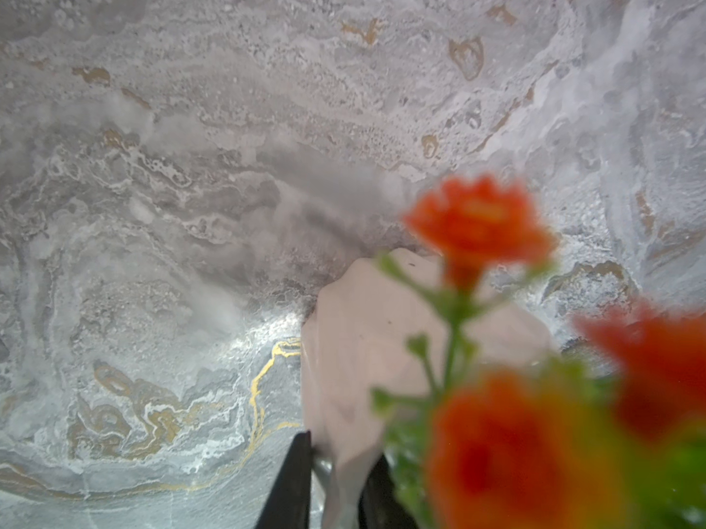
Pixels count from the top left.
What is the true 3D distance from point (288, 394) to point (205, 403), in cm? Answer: 3.8 centimeters
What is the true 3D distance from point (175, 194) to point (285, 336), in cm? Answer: 7.2 centimeters
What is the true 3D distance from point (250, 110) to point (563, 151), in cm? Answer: 13.5 centimeters
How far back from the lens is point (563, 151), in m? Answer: 0.149 meters
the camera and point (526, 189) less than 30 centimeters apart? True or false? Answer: true
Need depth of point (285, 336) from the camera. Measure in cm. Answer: 14.8 centimeters
